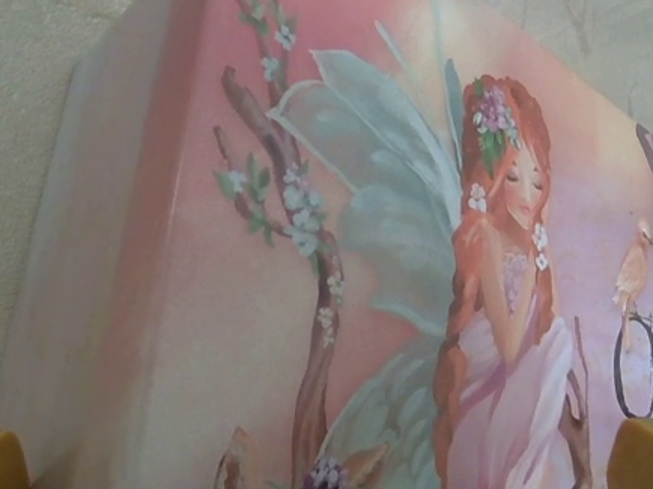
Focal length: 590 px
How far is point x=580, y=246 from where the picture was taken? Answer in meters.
0.139 meters.
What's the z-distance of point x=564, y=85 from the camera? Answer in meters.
Looks like 0.143 meters.
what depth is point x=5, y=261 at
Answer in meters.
0.137 meters.
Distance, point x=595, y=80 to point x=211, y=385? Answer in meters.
Best guess: 0.342 meters.
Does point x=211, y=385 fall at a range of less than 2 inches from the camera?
No
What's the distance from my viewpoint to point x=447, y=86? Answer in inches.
I'd estimate 4.4 inches.
